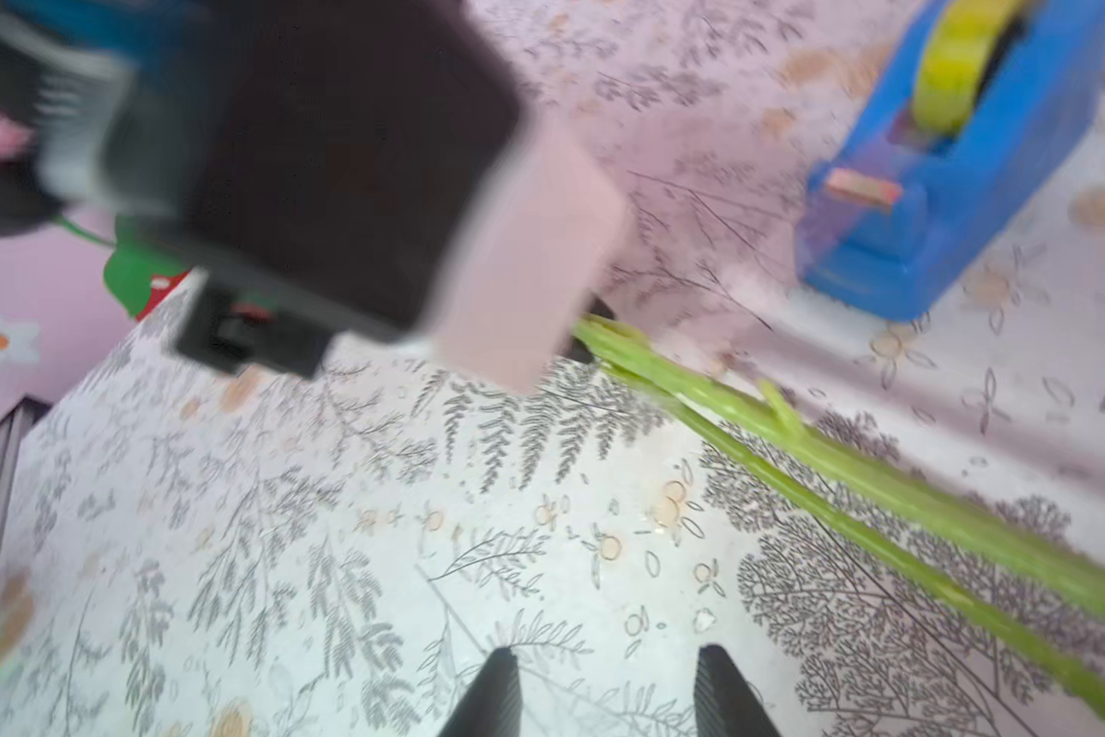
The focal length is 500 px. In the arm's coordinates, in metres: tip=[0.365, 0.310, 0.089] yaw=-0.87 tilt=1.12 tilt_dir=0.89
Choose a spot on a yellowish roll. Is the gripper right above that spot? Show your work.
Yellowish roll: at (992, 2)
Where the gripper would land: (698, 717)
Gap right in the image ~ 0.126 m
Gap up in the image ~ 0.167 m
Image right, in the arm's axes = (cos(yaw), sin(yaw)) = (cos(-0.87), sin(-0.87)) = (0.645, -0.764)
Image up, in the arm's axes = (-sin(yaw), cos(yaw)) = (0.764, 0.645)
Move = gap right * image right + gap up * image up = 0.126 * (0.645, -0.764) + 0.167 * (0.764, 0.645) = (0.209, 0.011) m
New position = tip + move = (0.365, 0.310) + (0.209, 0.011) = (0.574, 0.321) m
Length of the move = sqrt(0.209**2 + 0.011**2) = 0.209 m
Lined up (within 0.02 m)? 0.209 >= 0.02, so no
